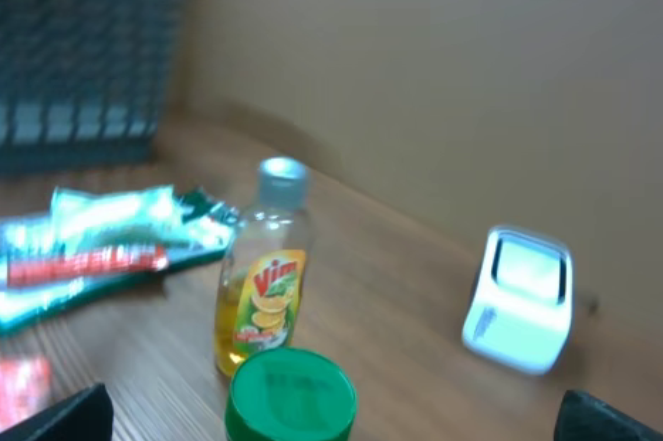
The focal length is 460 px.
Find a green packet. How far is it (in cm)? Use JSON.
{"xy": [195, 229], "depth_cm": 51.5}
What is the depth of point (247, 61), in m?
0.903
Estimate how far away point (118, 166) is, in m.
0.652
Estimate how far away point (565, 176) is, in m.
0.568
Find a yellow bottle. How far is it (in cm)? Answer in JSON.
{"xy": [261, 277], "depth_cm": 30.8}
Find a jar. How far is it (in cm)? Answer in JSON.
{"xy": [293, 404], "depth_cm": 22.8}
